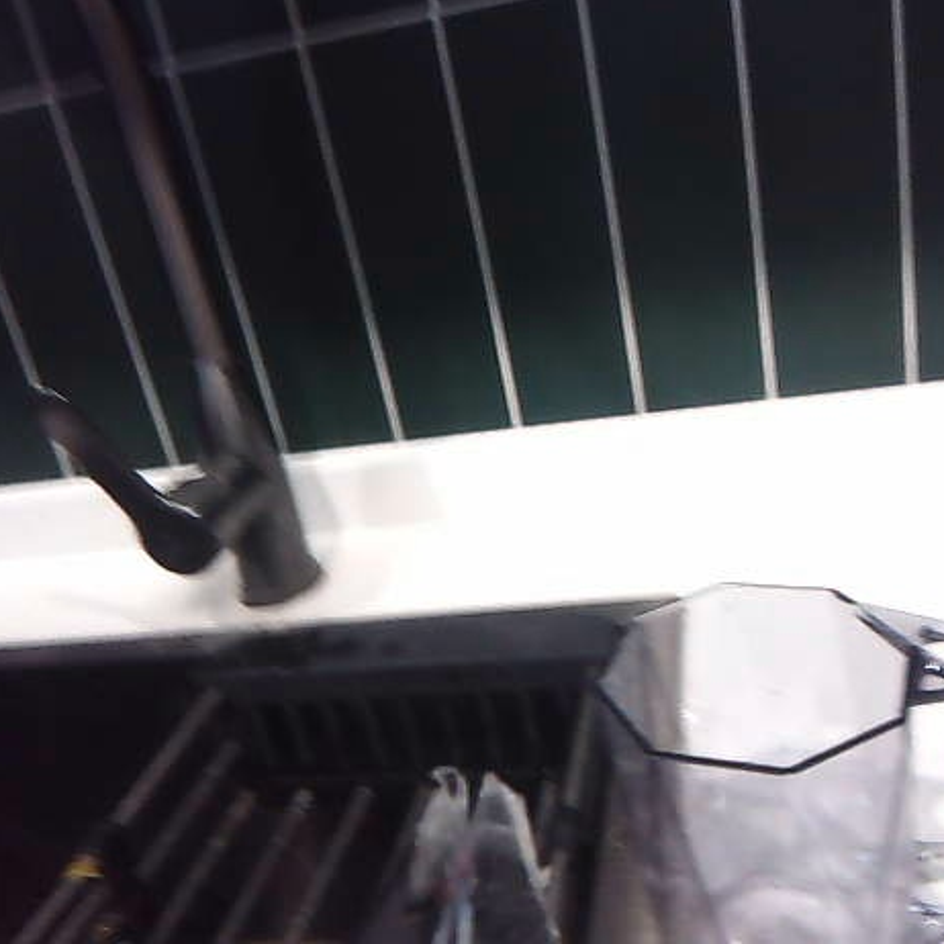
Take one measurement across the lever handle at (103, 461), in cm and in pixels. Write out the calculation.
Actual size ≈ 11.3 cm
Edges: (34, 392), (205, 564)
Size in the image = √((205 − 34)² + (564 − 392)²) = 243 px
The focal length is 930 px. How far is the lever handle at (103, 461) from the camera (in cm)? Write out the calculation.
Depth = focal length × actual size / size in the image = 930 × 11.3 / 243 = 43.2 cm
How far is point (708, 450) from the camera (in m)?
0.545
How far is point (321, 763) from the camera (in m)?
0.471
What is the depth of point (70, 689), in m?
0.507
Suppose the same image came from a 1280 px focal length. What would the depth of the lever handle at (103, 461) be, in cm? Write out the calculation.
Depth = focal length × actual size / size in the image = 1280 × 11.3 / 243 = 59.5 cm
